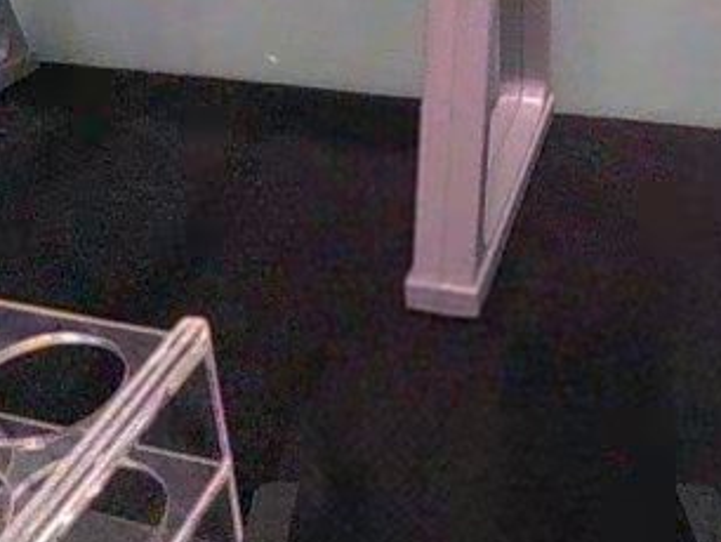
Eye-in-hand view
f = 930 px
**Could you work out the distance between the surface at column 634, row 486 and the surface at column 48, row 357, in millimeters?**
182 millimeters

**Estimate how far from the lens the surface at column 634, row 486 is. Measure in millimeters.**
244 millimeters

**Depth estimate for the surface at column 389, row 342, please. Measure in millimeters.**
300 millimeters

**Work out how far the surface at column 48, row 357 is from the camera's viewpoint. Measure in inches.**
11.9 inches

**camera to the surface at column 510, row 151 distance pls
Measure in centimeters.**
37.8 centimeters

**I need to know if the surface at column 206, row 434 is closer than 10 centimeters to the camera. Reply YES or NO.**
NO

